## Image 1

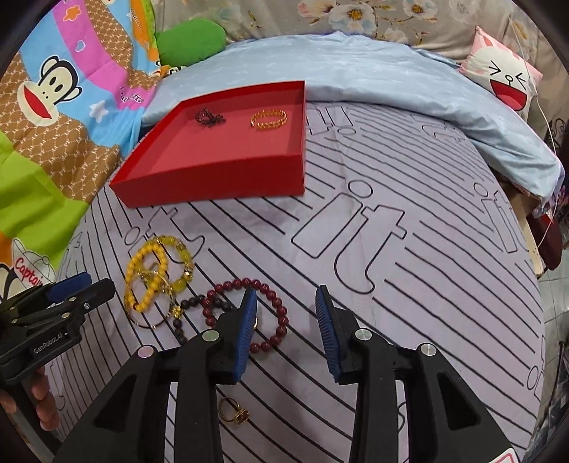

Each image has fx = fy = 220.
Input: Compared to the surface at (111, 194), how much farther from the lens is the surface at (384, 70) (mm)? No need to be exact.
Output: 109 millimetres.
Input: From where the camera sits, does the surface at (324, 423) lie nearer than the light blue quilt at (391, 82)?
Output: Yes.
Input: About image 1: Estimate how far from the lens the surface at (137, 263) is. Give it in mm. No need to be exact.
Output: 189 millimetres.
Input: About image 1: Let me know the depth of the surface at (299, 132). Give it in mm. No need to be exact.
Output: 282 millimetres.
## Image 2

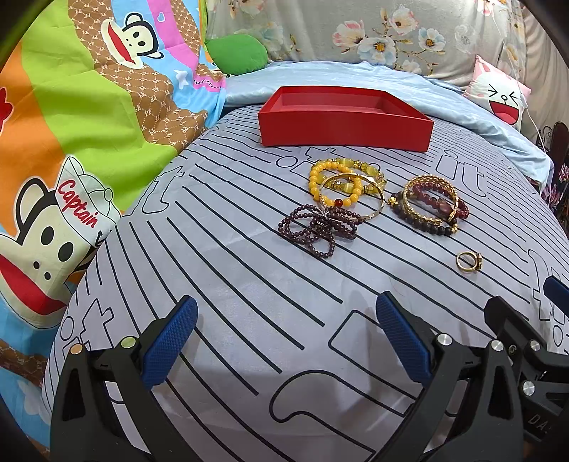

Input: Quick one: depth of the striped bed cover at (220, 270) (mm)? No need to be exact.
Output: 151 millimetres.
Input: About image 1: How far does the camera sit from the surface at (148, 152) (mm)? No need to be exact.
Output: 274 millimetres.
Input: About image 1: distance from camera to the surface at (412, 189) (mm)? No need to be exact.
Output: 206 millimetres.
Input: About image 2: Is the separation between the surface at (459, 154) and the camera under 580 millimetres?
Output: Yes.
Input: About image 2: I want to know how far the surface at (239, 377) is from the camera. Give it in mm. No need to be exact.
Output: 98 millimetres.
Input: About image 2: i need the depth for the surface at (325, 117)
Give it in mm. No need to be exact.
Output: 243 millimetres.
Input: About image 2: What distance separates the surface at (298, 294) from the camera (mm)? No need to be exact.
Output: 134 millimetres.
